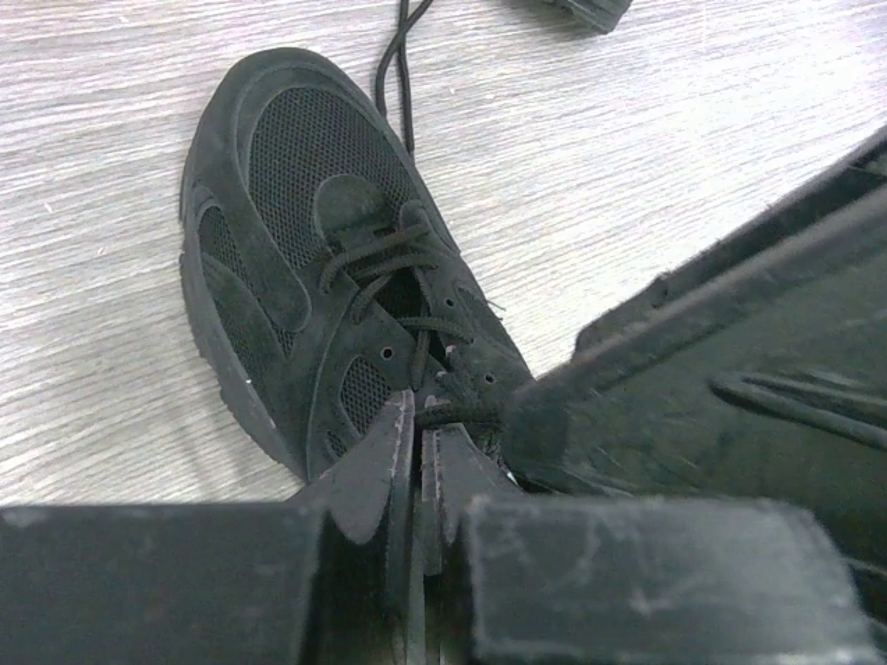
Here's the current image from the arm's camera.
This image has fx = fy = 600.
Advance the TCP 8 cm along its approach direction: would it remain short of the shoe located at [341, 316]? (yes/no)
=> no
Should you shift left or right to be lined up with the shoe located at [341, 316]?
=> left
